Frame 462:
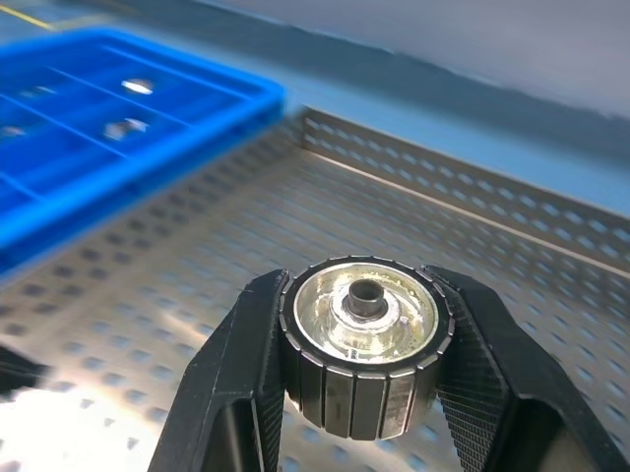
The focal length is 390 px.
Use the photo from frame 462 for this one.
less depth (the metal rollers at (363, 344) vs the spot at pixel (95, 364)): the metal rollers at (363, 344)
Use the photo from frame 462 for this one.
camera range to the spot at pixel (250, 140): 347 mm
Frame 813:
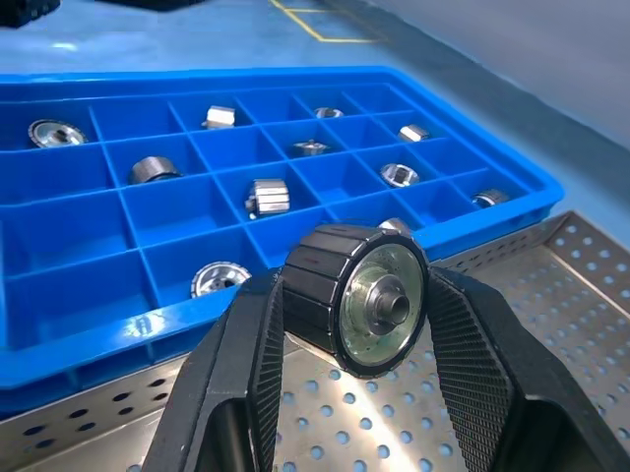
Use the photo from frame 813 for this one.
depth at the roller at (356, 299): 90 mm
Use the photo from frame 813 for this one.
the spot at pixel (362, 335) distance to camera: 93 mm
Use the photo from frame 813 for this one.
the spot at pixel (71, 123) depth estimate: 287 mm
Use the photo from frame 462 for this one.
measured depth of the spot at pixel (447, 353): 72 mm
